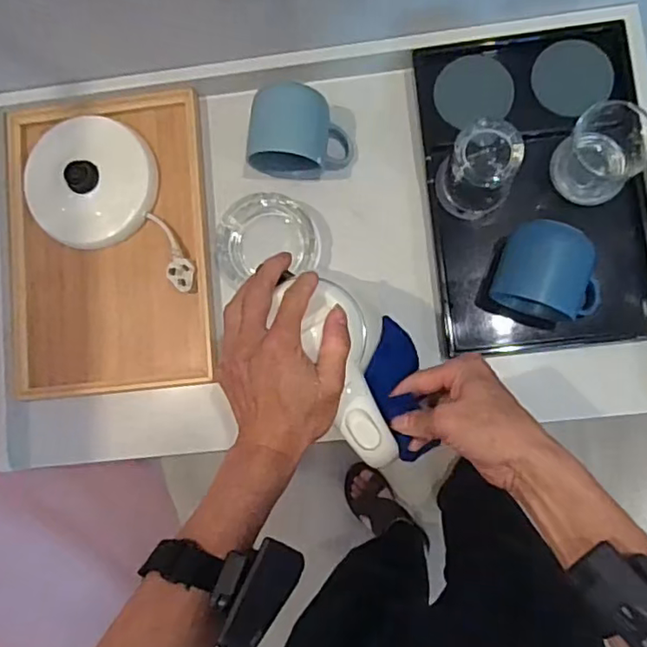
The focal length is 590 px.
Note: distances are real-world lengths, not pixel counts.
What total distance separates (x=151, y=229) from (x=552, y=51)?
19.16 inches

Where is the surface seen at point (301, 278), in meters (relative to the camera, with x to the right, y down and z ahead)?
(-0.016, -0.035, 0.456)

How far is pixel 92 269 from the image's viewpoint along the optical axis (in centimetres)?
70.0

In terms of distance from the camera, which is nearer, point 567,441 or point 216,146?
point 216,146

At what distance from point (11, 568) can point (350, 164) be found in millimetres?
767

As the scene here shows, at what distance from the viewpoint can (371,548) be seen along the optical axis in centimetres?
106.5

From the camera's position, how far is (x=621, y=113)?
0.577 metres

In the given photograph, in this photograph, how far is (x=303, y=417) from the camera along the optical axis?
0.431m

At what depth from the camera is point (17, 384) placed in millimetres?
676

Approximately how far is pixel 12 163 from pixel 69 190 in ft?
0.248

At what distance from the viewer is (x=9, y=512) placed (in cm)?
88.3

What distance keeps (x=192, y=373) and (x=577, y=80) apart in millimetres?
526

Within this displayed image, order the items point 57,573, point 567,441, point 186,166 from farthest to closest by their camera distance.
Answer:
point 567,441, point 57,573, point 186,166

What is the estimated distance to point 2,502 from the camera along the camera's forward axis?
34.43 inches

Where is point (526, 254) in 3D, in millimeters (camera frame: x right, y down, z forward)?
(197, -67, 556)

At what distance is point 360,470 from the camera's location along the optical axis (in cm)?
146.2

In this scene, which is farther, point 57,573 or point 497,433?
point 57,573

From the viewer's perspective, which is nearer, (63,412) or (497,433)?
(497,433)

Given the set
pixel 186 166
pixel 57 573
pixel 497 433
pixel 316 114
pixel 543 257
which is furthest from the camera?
pixel 57 573

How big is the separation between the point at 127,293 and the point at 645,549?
56.7 cm

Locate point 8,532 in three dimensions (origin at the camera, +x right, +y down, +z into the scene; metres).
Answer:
(-0.463, 0.307, 0.885)

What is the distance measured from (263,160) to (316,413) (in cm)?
31.0

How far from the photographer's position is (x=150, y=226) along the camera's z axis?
69.1 cm
